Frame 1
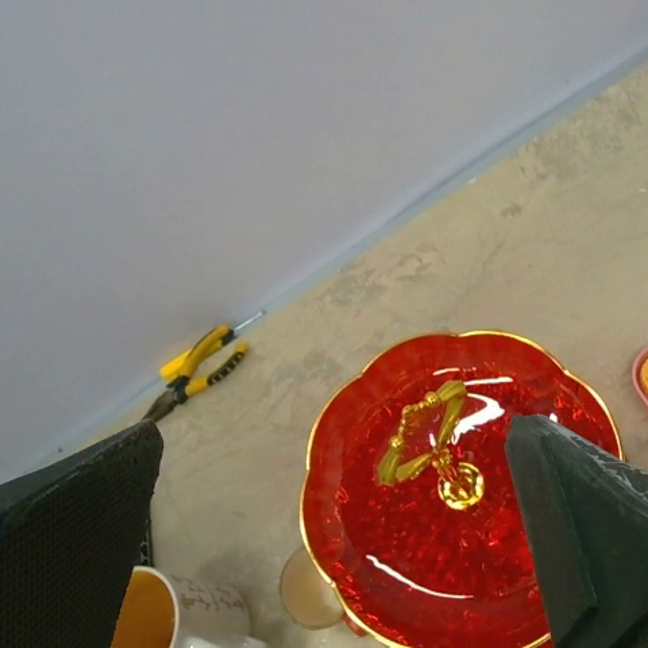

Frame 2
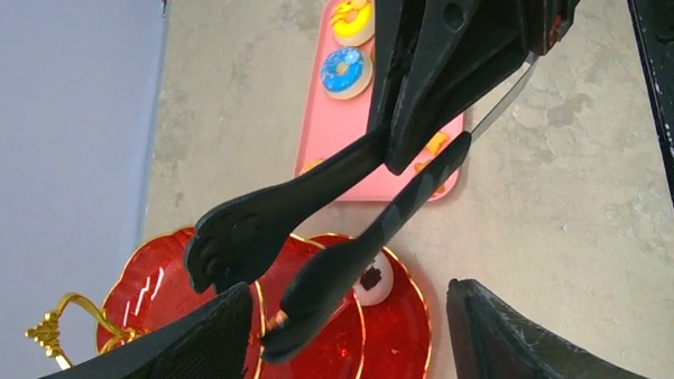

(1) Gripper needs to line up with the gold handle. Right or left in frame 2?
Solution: Left
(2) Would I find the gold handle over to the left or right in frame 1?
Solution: Right
